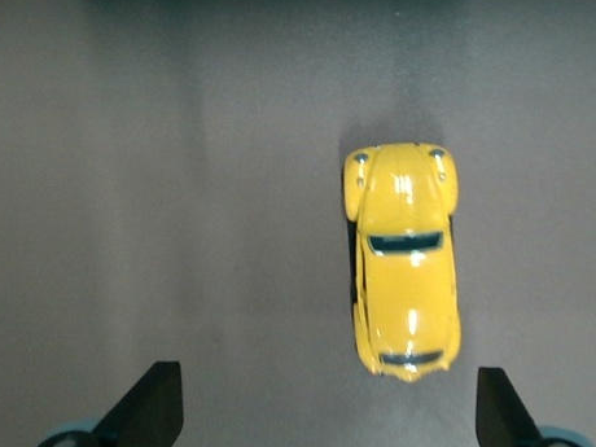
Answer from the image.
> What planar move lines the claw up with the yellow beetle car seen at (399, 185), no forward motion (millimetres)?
25 millimeters right; 67 millimeters up
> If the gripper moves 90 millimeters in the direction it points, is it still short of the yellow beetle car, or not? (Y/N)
N
